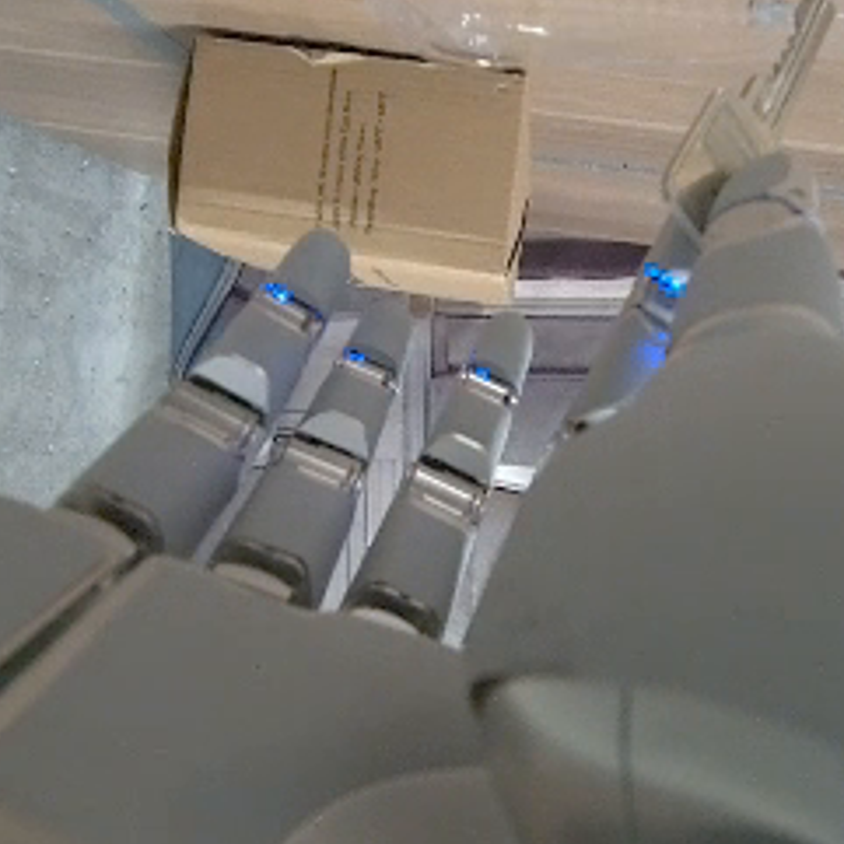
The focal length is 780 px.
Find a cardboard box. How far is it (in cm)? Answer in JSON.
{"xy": [369, 145], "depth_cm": 33.5}
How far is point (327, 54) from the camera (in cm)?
33.5
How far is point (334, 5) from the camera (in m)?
0.302
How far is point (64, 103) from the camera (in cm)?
50.8
